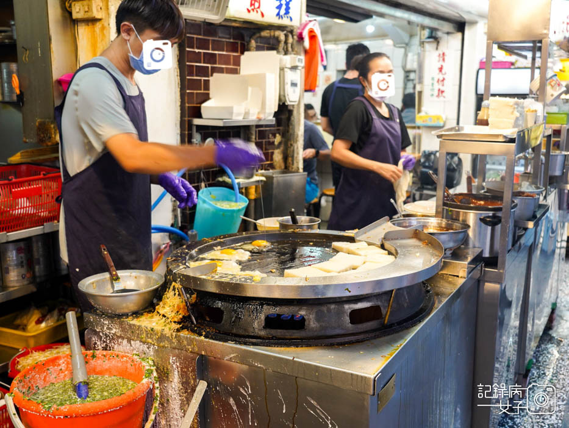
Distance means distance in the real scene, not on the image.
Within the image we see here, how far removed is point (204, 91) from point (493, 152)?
8.11ft

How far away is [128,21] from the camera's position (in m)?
2.30

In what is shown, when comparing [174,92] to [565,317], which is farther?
[565,317]

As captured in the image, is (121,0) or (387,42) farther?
(387,42)

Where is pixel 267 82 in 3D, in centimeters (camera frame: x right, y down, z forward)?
(-13, -100, 421)

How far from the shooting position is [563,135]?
479 centimetres

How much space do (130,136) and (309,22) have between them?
3323mm

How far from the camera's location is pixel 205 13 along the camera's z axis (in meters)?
3.93

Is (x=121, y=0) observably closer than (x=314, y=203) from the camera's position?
Yes

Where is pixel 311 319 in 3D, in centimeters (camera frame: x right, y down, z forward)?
(8, 31, 162)

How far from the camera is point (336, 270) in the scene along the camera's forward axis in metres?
1.80

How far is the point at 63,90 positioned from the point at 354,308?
2.53 m

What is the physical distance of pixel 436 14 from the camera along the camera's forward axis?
25.7 feet

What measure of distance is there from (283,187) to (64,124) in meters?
2.49

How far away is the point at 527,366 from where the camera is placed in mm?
3752

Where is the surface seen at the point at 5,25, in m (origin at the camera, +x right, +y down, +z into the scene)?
(-2.04, -1.38, 4.06)

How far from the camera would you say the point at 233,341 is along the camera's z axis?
5.27ft

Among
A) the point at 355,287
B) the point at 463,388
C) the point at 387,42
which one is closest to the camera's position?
the point at 355,287

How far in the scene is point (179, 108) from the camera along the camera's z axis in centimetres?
412

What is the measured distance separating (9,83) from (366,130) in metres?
2.36

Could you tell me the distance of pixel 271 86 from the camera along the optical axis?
14.0 feet

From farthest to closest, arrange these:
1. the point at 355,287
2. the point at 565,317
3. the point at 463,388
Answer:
the point at 565,317
the point at 463,388
the point at 355,287

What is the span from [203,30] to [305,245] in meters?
2.45
